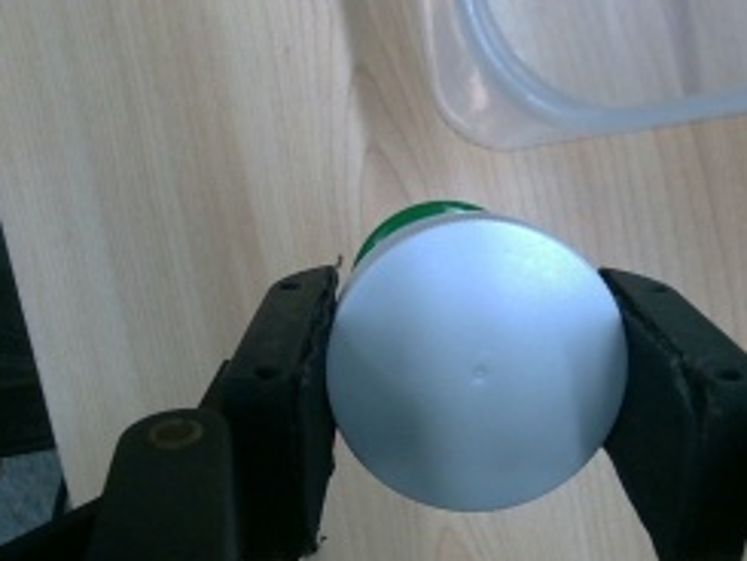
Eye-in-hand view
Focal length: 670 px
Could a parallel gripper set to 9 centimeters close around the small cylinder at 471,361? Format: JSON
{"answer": true}
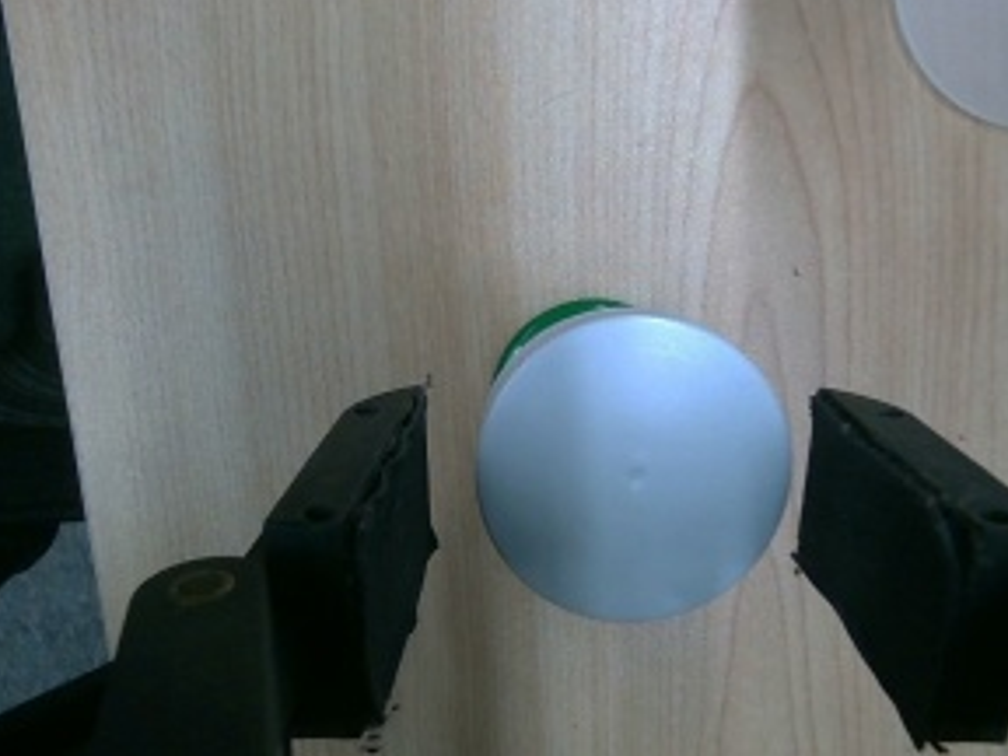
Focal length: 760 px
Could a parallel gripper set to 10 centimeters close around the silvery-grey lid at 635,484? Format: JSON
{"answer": true}
